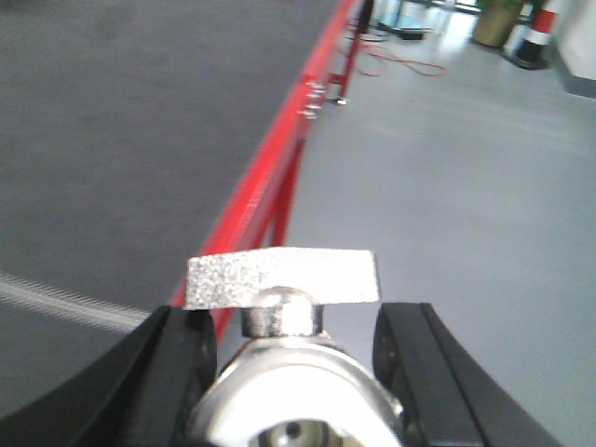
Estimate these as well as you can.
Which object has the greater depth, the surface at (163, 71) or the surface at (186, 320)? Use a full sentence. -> Between the surface at (163, 71) and the surface at (186, 320), the greater distance from the camera belongs to the surface at (163, 71).
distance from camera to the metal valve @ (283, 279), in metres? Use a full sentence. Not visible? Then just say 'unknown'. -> From where the picture was taken, the metal valve @ (283, 279) is about 0.111 m away.
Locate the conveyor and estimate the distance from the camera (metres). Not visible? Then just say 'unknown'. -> (140, 120), 0.734 m
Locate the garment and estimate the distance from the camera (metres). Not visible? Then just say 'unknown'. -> unknown
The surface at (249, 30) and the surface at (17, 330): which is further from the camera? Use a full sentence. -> Between the surface at (249, 30) and the surface at (17, 330), the one lying at greater depth is the surface at (249, 30).
